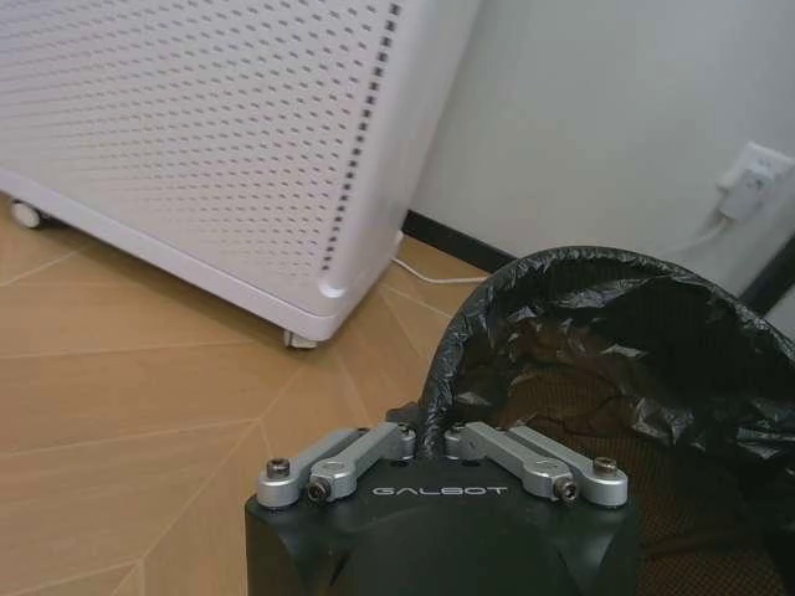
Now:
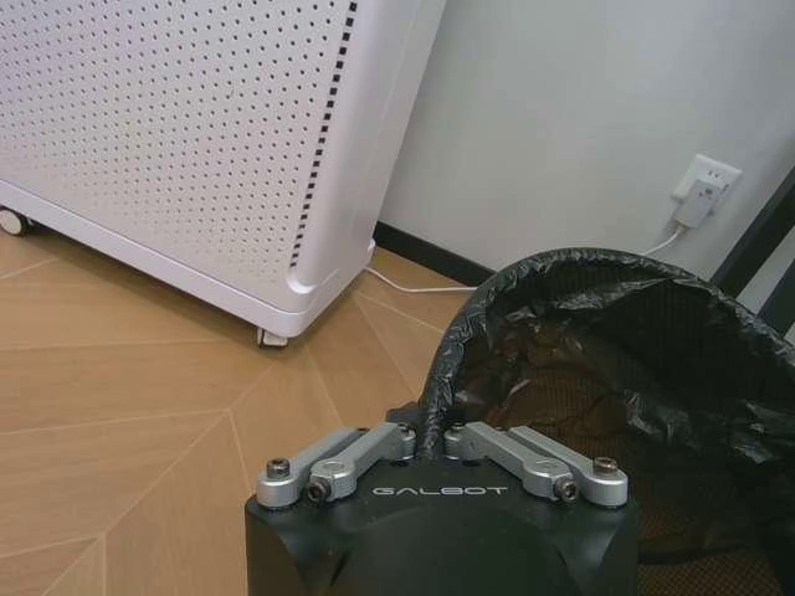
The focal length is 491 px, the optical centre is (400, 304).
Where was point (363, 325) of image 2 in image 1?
[391, 322]
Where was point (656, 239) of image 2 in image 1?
[696, 232]
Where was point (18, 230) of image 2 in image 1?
[35, 223]
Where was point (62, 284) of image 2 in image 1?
[84, 283]
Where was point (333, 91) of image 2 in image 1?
[373, 86]
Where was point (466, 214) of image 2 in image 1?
[495, 201]
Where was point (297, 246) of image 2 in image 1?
[330, 249]
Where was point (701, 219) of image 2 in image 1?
[748, 211]
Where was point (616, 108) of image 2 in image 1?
[662, 91]
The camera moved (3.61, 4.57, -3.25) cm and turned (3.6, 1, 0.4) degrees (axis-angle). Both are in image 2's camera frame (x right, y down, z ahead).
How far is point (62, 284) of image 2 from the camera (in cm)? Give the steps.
In image 1: (84, 283)
Lens distortion: small
Without the rotation = (84, 283) rotated by (-3.6, -1, -0.4) degrees = (72, 316)
Disparity in y = 316 - 284 = 32 px
Pixels from centre = 316 - 304 = 12 px
Depth = (focal length × move down - pixels from centre × move ahead) / disparity = (491 × 4.57 - 12 × (-3.25)) / 32 = (2243.87 - (-39)) / 32 = 2282.87 / 32 = 71.3 cm
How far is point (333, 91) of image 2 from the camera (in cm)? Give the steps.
In image 1: (373, 86)
Lens distortion: small
Without the rotation = (373, 86) rotated by (-3.6, -1, -0.4) degrees = (364, 122)
Disparity in x = 364 - 333 = 31 px
Pixels from centre = 364 - 400 = -36 px
Depth = (focal length × move right - pixels from centre × move ahead) / disparity = (491 × 3.61 - (-36) × (-3.25)) / 31 = (1772.51 - 117) / 31 = 1655.51 / 31 = 53.4 cm
